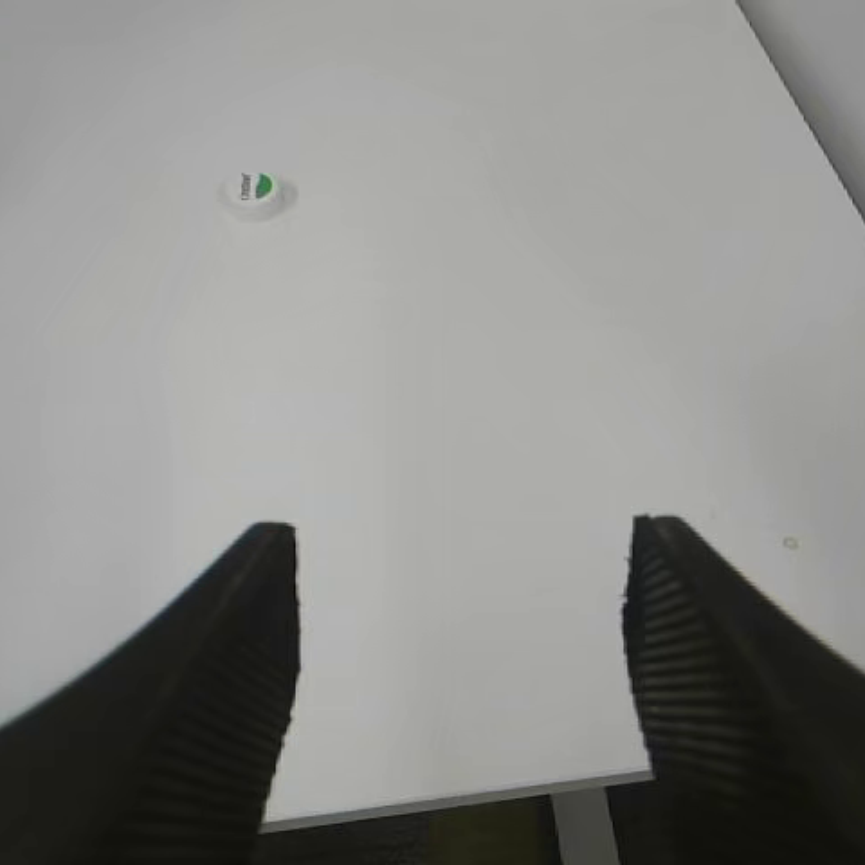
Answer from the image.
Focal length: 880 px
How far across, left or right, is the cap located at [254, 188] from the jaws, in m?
left by 0.114
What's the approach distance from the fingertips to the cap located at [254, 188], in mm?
416
